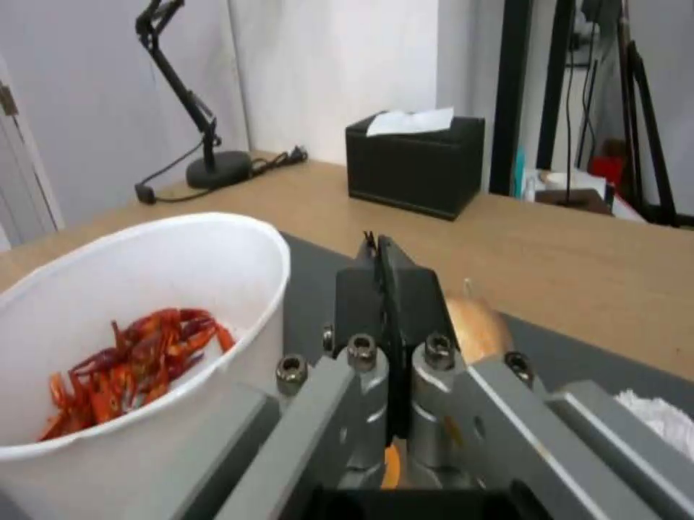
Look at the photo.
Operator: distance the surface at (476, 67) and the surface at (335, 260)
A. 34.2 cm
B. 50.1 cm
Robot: B. 50.1 cm
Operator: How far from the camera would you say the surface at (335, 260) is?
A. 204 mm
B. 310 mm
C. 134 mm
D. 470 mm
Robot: D. 470 mm
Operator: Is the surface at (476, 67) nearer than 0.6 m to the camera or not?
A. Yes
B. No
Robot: B. No
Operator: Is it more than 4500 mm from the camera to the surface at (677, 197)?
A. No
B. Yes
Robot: A. No
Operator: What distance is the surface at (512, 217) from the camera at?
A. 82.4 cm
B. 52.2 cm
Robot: B. 52.2 cm
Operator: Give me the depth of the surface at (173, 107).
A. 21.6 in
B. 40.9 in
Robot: B. 40.9 in
